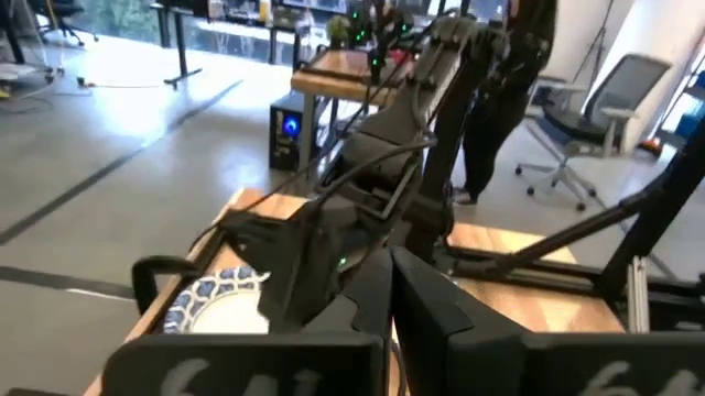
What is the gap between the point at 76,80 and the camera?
367.6cm

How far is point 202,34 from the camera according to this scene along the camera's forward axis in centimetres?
475.2

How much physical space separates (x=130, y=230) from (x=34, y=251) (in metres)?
0.396

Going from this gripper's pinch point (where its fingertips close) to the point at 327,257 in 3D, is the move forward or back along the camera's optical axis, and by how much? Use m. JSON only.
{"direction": "forward", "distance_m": 0.165}

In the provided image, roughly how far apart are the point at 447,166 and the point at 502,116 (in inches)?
65.98

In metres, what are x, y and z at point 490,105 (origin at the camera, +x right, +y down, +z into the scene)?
(0.752, -0.542, 1.988)

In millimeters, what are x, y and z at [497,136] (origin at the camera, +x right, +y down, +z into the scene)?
(856, -395, 2158)

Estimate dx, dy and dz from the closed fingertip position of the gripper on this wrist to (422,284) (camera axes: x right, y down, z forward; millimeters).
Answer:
(4, -1, -31)

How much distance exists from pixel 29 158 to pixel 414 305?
3183 millimetres

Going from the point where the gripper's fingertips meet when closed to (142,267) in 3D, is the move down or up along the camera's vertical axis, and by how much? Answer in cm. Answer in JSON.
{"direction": "down", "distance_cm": 8.0}

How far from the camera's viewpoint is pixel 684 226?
282.2cm

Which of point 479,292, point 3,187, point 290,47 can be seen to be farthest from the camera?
point 290,47

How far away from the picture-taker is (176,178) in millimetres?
2398

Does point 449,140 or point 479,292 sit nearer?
point 449,140

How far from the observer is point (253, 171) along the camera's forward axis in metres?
2.619

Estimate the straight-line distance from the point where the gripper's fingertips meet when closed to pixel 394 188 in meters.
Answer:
0.214

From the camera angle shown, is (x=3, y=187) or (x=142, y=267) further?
(x=3, y=187)

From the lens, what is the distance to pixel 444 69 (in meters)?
0.375

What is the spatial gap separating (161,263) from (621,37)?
15.642ft

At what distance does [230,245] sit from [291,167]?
201.6cm

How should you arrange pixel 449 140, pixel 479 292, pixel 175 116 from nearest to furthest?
pixel 449 140 → pixel 479 292 → pixel 175 116

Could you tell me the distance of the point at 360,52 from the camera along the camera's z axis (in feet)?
8.372

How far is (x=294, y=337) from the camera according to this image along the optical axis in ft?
0.115

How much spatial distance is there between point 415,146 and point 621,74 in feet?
10.444

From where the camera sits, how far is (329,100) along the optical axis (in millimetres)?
2863

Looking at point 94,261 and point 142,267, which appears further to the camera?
point 94,261

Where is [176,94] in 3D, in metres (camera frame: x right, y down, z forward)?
(-1.891, -1.139, 3.737)
